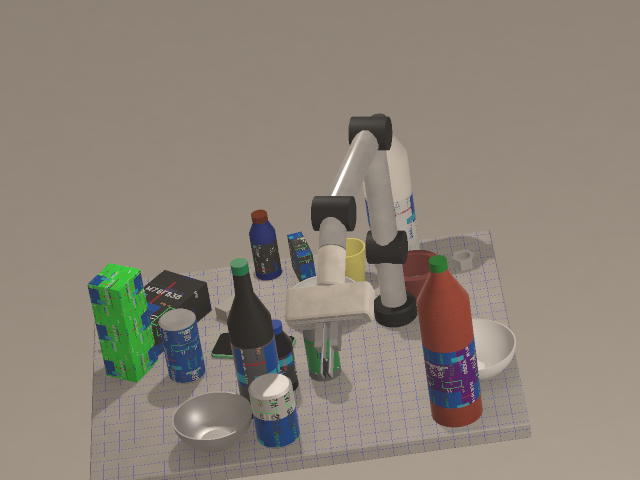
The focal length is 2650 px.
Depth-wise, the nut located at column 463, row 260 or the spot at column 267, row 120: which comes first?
nut located at column 463, row 260

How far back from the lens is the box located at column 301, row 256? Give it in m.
4.87

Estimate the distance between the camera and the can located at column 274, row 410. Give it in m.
4.46

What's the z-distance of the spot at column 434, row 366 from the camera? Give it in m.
4.44

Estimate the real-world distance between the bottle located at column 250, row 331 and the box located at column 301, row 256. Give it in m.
0.41

